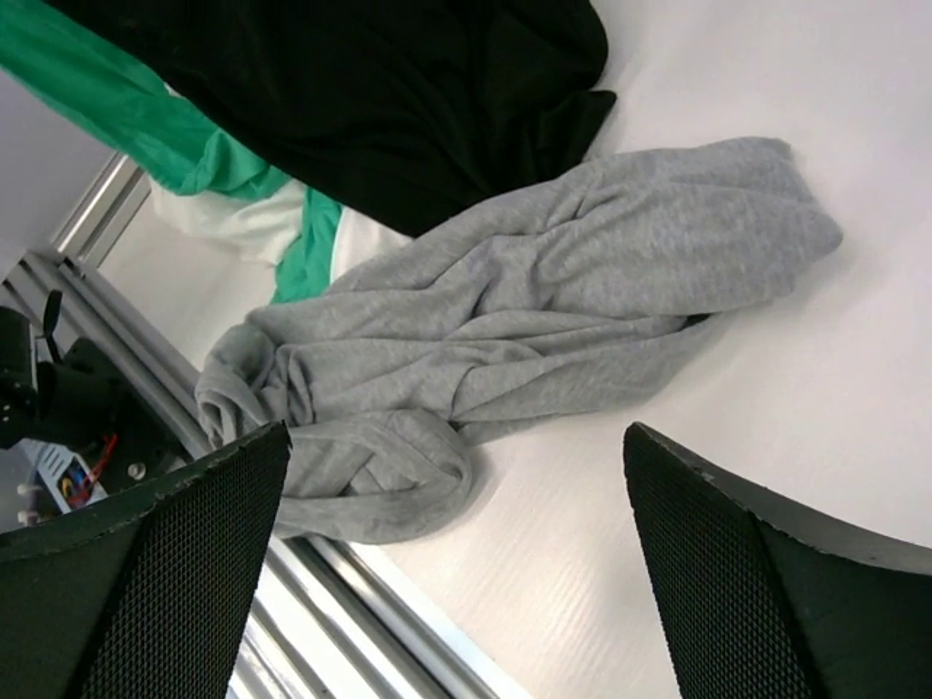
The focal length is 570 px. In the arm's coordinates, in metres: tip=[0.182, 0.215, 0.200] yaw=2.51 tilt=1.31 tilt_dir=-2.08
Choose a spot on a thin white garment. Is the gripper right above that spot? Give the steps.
Thin white garment: pixel (259, 229)
Going straight down, the gripper lands at: (596, 519)
Error right in the picture: about -0.226 m
Error up in the picture: about 0.218 m
Picture right, in the arm's axes = (cos(yaw), sin(yaw)) = (cos(2.51), sin(2.51)) = (-0.807, 0.590)
Picture up, in the arm's axes = (-sin(yaw), cos(yaw)) = (-0.590, -0.807)
Move = error right * picture right + error up * picture up = -0.226 * (-0.807, 0.590) + 0.218 * (-0.590, -0.807) = (0.054, -0.309) m
Goal = tip + move = (0.182, 0.215) + (0.054, -0.309) = (0.236, -0.094) m
Distance to move = sqrt(0.054^2 + (-0.309)^2) = 0.314 m
Lined up (within 0.02 m)? 0.314 >= 0.02, so no
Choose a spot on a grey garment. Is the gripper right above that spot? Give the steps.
Grey garment: pixel (558, 299)
Going straight down, the gripper lands at: (596, 519)
Error right in the picture: about -0.005 m
Error up in the picture: about 0.120 m
Picture right, in the arm's axes = (cos(yaw), sin(yaw)) = (cos(2.51), sin(2.51)) = (-0.807, 0.590)
Picture up, in the arm's axes = (-sin(yaw), cos(yaw)) = (-0.590, -0.807)
Move = error right * picture right + error up * picture up = -0.005 * (-0.807, 0.590) + 0.120 * (-0.590, -0.807) = (-0.067, -0.100) m
Goal = tip + move = (0.182, 0.215) + (-0.067, -0.100) = (0.115, 0.115) m
Distance to move = sqrt((-0.067)^2 + (-0.100)^2) = 0.120 m
Lined up (within 0.02 m)? 0.120 >= 0.02, so no
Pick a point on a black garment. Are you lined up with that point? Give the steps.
Black garment: pixel (415, 109)
Going straight down, the gripper lands at: (596, 519)
Error right in the picture: about -0.068 m
Error up in the picture: about 0.228 m
Picture right, in the arm's axes = (cos(yaw), sin(yaw)) = (cos(2.51), sin(2.51)) = (-0.807, 0.590)
Picture up, in the arm's axes = (-sin(yaw), cos(yaw)) = (-0.590, -0.807)
Move = error right * picture right + error up * picture up = -0.068 * (-0.807, 0.590) + 0.228 * (-0.590, -0.807) = (-0.080, -0.224) m
Goal = tip + move = (0.182, 0.215) + (-0.080, -0.224) = (0.102, -0.009) m
Distance to move = sqrt((-0.080)^2 + (-0.224)^2) = 0.238 m
Lined up (within 0.02 m)? 0.238 >= 0.02, so no
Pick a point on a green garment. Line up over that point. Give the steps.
Green garment: pixel (76, 72)
Going straight down, the gripper lands at: (596, 519)
Error right in the picture: about -0.296 m
Error up in the picture: about 0.290 m
Picture right, in the arm's axes = (cos(yaw), sin(yaw)) = (cos(2.51), sin(2.51)) = (-0.807, 0.590)
Picture up, in the arm's axes = (-sin(yaw), cos(yaw)) = (-0.590, -0.807)
Move = error right * picture right + error up * picture up = -0.296 * (-0.807, 0.590) + 0.290 * (-0.590, -0.807) = (0.068, -0.409) m
Goal = tip + move = (0.182, 0.215) + (0.068, -0.409) = (0.250, -0.194) m
Distance to move = sqrt(0.068^2 + (-0.409)^2) = 0.415 m
Lined up already (within 0.02 m)? 0.415 >= 0.02, so no
